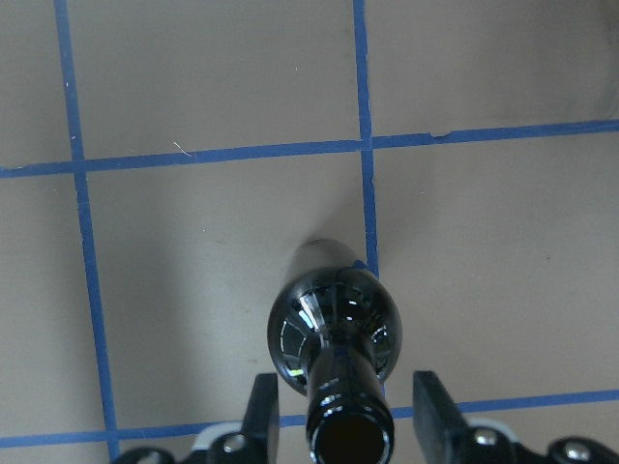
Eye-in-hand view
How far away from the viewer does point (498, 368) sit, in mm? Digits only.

398

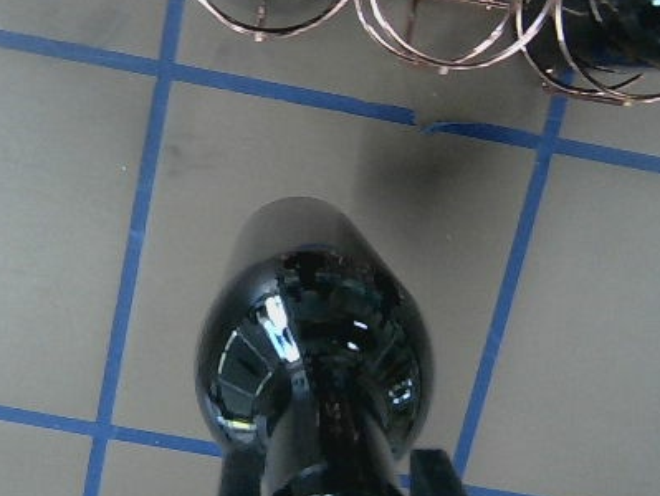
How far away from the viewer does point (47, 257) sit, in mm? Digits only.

474

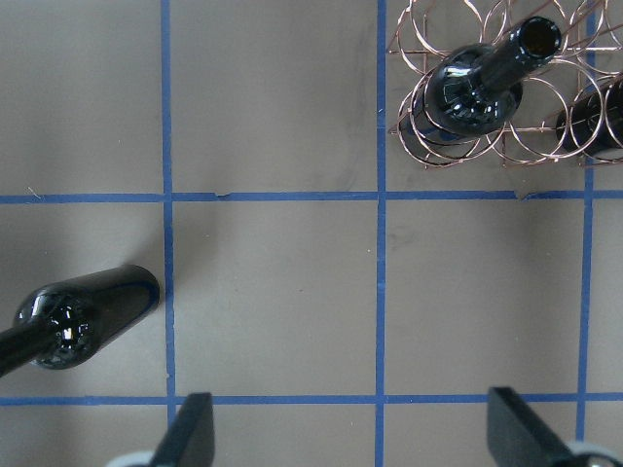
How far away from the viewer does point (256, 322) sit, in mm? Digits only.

525

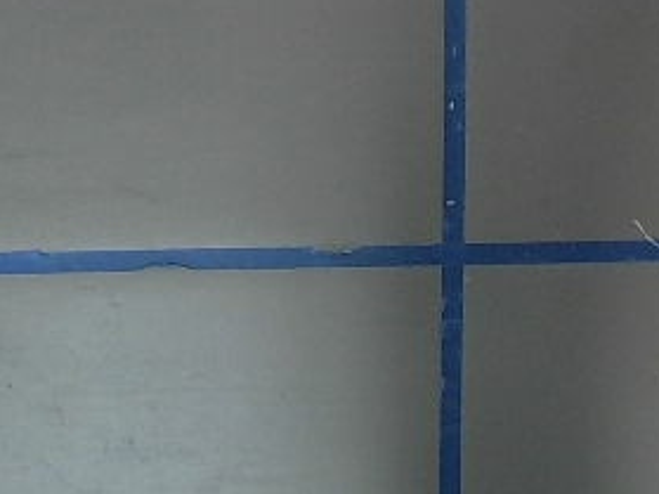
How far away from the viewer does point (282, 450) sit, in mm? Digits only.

512

